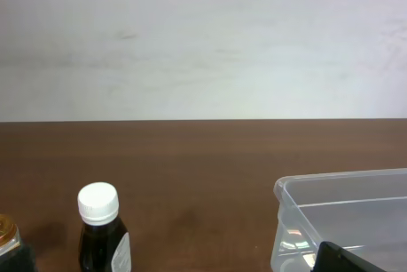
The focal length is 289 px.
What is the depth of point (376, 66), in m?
0.602
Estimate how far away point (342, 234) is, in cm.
31.7
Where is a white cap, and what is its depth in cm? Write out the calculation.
Location: (98, 204)
Edges: (95, 182), (100, 224)
Apparent size = √((100 - 95)² + (224 - 182)²) = 42 px
Physical size ≈ 3.3 cm
Depth = focal length × physical size / apparent size = 289 × 3.3 / 42 = 22.7 cm
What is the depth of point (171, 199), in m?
0.394
